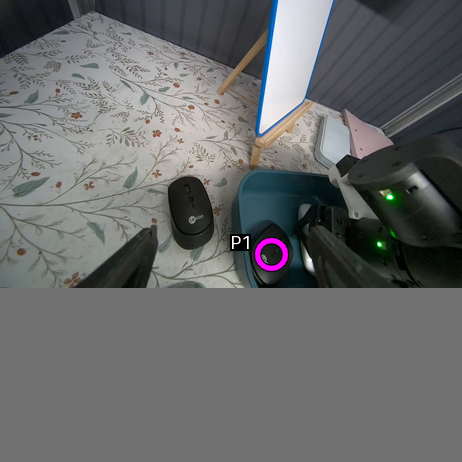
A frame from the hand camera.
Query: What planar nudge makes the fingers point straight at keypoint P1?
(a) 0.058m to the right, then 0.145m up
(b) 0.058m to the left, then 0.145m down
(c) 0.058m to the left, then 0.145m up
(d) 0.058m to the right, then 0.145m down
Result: (d) 0.058m to the right, then 0.145m down
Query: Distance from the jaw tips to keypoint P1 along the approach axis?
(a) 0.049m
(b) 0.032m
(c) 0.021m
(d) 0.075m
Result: (d) 0.075m
